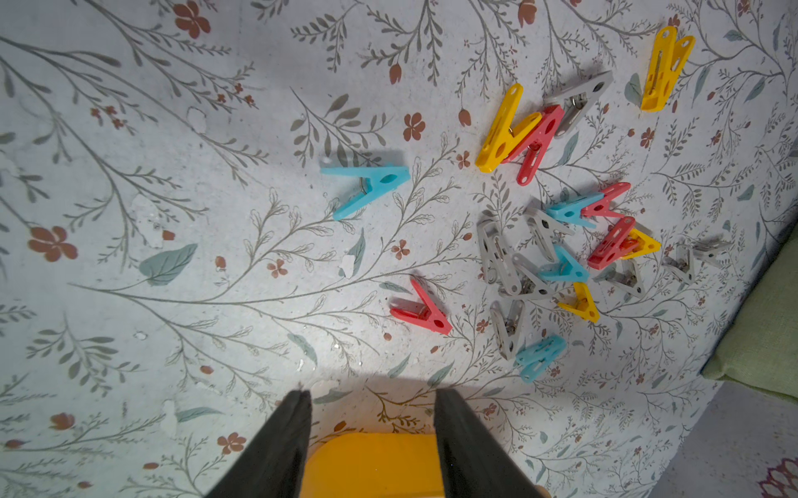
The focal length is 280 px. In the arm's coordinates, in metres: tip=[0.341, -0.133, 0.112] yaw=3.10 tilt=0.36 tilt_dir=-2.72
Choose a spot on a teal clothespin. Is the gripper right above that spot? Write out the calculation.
Teal clothespin: pixel (541, 353)
Where the gripper would land: (329, 275)
Error right in the image ≈ 0.208 m
Error up in the image ≈ -0.105 m
Image right, in the arm's axes = (cos(yaw), sin(yaw)) = (cos(3.10), sin(3.10)) = (-0.999, 0.042)
Image up, in the arm's axes = (-sin(yaw), cos(yaw)) = (-0.042, -0.999)
Move = error right · image right + error up · image up = 0.208 · (-0.999, 0.042) + (-0.105) · (-0.042, -0.999) = (-0.203, 0.114) m
Target = tip + move = (0.341, -0.133) + (-0.203, 0.114) = (0.138, -0.019) m
Length of the move = √((-0.203)² + 0.114²) = 0.233 m
Lined up (within 0.02 m)? 0.233 ≥ 0.02, so no
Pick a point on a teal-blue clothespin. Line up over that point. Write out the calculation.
Teal-blue clothespin: pixel (380, 180)
Where the gripper would land: (329, 275)
Error right in the image ≈ 0.033 m
Error up in the image ≈ 0.061 m
Image right, in the arm's axes = (cos(yaw), sin(yaw)) = (cos(3.10), sin(3.10)) = (-0.999, 0.042)
Image up, in the arm's axes = (-sin(yaw), cos(yaw)) = (-0.042, -0.999)
Move = error right · image right + error up · image up = 0.033 · (-0.999, 0.042) + 0.061 · (-0.042, -0.999) = (-0.036, -0.060) m
Target = tip + move = (0.341, -0.133) + (-0.036, -0.060) = (0.305, -0.193) m
Length of the move = √((-0.036)² + (-0.060)²) = 0.070 m
Lined up before the move (within 0.02 m)? 0.070 ≥ 0.02, so no
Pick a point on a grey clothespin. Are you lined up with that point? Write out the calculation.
Grey clothespin: pixel (577, 97)
Where the gripper would land: (329, 275)
Error right in the image ≈ 0.196 m
Error up in the image ≈ 0.114 m
Image right, in the arm's axes = (cos(yaw), sin(yaw)) = (cos(3.10), sin(3.10)) = (-0.999, 0.042)
Image up, in the arm's axes = (-sin(yaw), cos(yaw)) = (-0.042, -0.999)
Move = error right · image right + error up · image up = 0.196 · (-0.999, 0.042) + 0.114 · (-0.042, -0.999) = (-0.201, -0.106) m
Target = tip + move = (0.341, -0.133) + (-0.201, -0.106) = (0.140, -0.239) m
Length of the move = √((-0.201)² + (-0.106)²) = 0.227 m
Lined up (within 0.02 m)? 0.227 ≥ 0.02, so no
